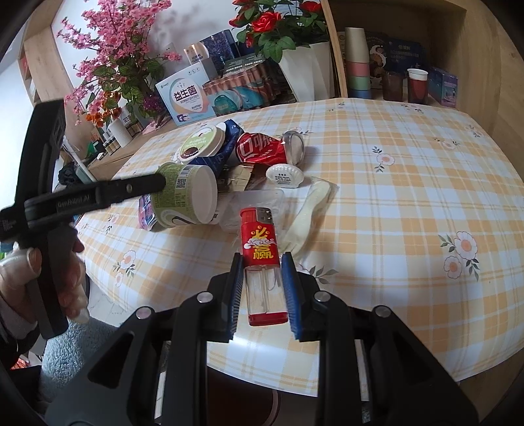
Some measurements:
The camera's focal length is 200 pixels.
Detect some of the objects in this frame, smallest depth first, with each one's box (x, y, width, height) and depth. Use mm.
1. green paper cup: [152, 163, 65, 65], 204 mm
2. blue wrapper: [189, 119, 55, 59], 268 mm
3. crushed red can: [235, 131, 69, 35], 315 mm
4. stacked colorful cup: [345, 27, 26, 72], 370 mm
5. green paper cup: [348, 76, 23, 14], 436 mm
6. white flower vase: [279, 42, 55, 60], 446 mm
7. pink artificial flower: [163, 51, 19, 10], 681 mm
8. white flower vase: [108, 118, 24, 29], 965 mm

